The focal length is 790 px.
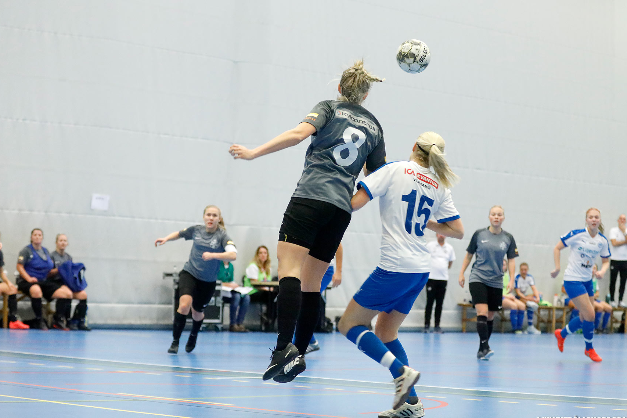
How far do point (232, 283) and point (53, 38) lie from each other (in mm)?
5324

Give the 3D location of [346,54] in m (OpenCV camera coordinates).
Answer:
(0.67, -3.14, 16.03)

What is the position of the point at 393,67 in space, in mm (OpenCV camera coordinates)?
(1696, -2979, 16607)

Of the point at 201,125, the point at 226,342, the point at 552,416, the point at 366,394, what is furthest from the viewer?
the point at 201,125

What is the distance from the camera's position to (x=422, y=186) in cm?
462

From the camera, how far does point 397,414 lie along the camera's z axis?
4217mm

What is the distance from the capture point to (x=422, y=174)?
466cm

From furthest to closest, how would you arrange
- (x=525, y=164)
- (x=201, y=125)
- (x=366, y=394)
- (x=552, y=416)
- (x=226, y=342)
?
(x=525, y=164) > (x=201, y=125) > (x=226, y=342) > (x=366, y=394) > (x=552, y=416)

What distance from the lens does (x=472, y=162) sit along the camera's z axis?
1761 cm

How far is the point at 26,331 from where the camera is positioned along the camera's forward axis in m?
12.0

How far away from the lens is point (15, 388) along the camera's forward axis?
494 centimetres

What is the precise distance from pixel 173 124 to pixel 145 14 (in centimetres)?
204

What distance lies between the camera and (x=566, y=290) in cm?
993

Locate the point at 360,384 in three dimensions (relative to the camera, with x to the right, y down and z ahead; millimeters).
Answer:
(357, 1345, 6035)

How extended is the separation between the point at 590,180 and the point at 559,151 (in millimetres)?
1234

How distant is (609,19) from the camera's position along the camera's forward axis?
19.9 metres

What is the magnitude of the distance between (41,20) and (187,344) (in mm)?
7531

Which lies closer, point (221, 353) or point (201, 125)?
point (221, 353)

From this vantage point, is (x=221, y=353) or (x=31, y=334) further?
(x=31, y=334)

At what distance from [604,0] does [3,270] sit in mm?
15496

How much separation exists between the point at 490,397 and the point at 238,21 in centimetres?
1118

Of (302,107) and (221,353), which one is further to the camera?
(302,107)

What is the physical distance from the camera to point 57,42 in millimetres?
13736
